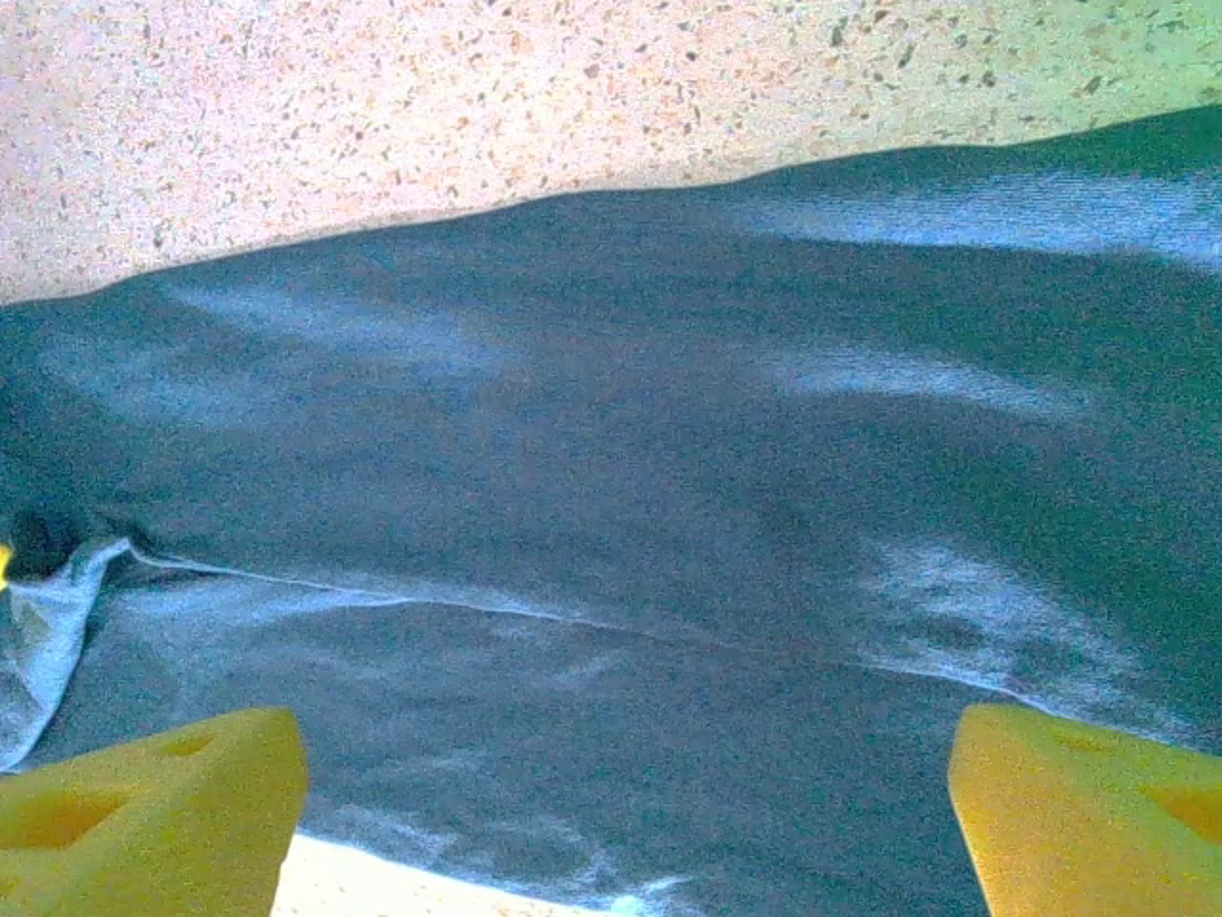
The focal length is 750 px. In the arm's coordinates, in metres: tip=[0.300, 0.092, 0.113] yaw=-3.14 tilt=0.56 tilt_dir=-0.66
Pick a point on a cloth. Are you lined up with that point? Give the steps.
Cloth: pixel (631, 524)
Going straight down, the gripper lands at: (807, 560)
Error right in the image ≈ -0.048 m
Error up in the image ≈ 0.004 m
Image right, in the arm's axes = (cos(yaw), sin(yaw)) = (cos(-3.14), sin(-3.14)) = (-1.000, -0.002)
Image up, in the arm's axes = (-sin(yaw), cos(yaw)) = (0.002, -1.000)
Move = error right * image right + error up * image up = -0.048 * (-1.000, -0.002) + 0.004 * (0.002, -1.000) = (0.048, -0.004) m
Goal = tip + move = (0.300, 0.092) + (0.048, -0.004) = (0.348, 0.088) m
Length of the move = sqrt(0.048^2 + (-0.004)^2) = 0.048 m
Lined up (within 0.02 m)? 0.048 >= 0.02, so no
